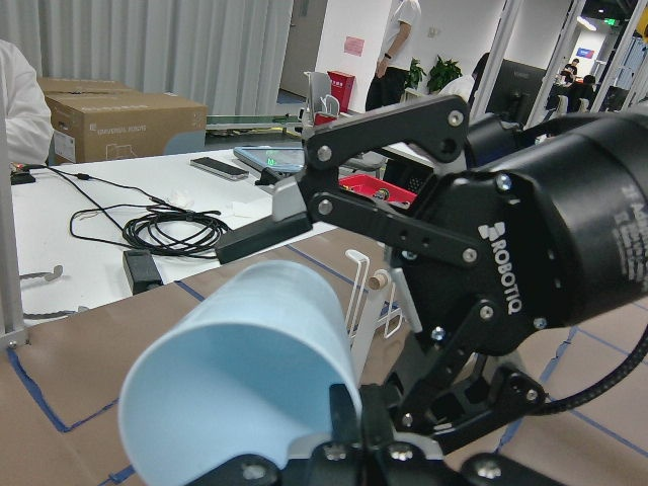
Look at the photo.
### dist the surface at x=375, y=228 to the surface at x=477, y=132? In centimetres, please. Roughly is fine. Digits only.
7

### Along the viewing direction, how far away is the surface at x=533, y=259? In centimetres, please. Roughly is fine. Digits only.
18

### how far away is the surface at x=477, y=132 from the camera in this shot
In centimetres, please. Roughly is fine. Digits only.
19

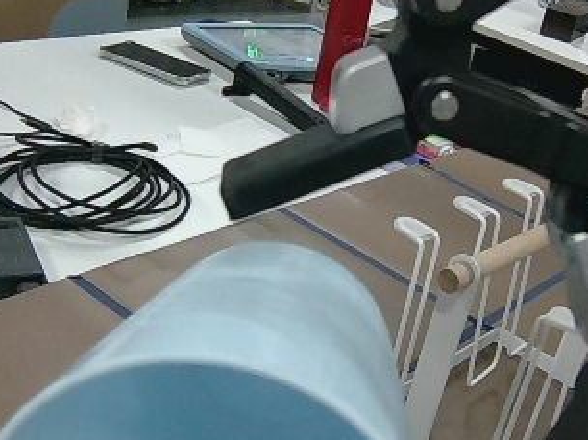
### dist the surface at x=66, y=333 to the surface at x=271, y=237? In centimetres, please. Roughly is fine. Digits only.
24

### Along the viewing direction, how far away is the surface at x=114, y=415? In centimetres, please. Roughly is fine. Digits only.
20

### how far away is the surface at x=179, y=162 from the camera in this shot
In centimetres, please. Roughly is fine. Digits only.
111

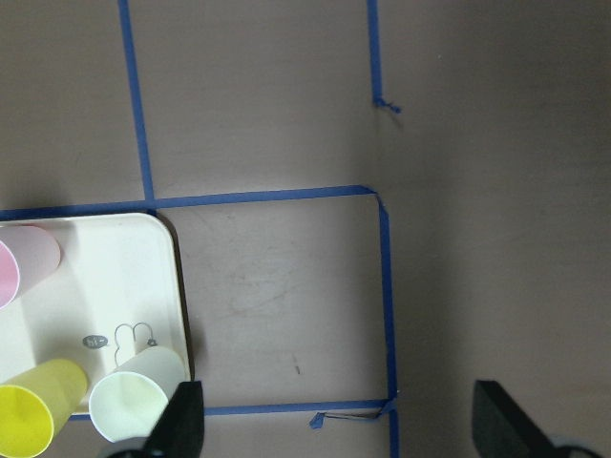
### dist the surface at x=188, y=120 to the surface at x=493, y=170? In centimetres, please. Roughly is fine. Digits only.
31

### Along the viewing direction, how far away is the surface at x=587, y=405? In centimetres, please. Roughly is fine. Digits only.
48

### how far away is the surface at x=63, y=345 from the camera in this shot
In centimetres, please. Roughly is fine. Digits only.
49

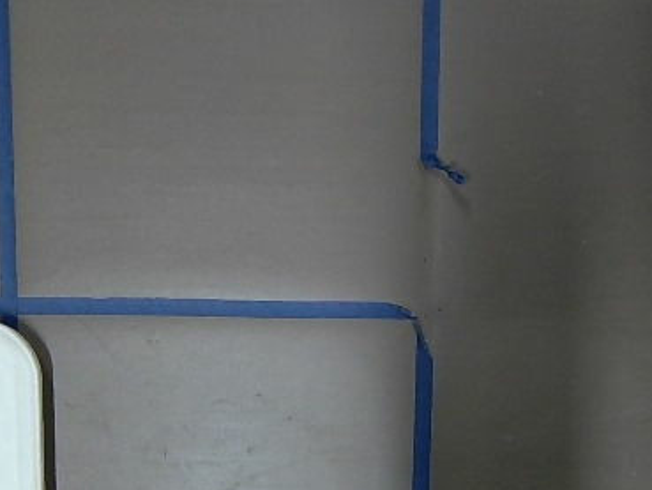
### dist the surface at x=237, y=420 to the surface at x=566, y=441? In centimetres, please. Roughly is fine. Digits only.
19

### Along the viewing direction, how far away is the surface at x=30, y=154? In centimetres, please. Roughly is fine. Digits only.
48

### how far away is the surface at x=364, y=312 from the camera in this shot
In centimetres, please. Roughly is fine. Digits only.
47

